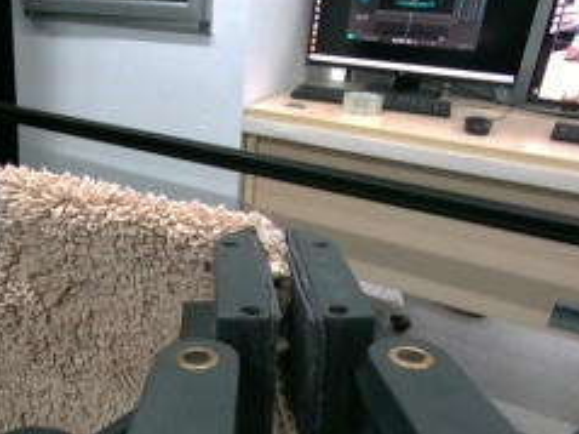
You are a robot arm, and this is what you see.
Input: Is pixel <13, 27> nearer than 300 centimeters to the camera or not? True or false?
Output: True
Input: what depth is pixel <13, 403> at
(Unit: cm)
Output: About 15.7 centimeters
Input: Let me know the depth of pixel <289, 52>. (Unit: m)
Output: About 1.592 meters
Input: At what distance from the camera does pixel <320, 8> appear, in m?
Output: About 1.656 meters
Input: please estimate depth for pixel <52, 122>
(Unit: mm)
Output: About 1267 millimeters
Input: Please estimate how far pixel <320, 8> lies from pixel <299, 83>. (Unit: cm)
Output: About 22.9 centimeters
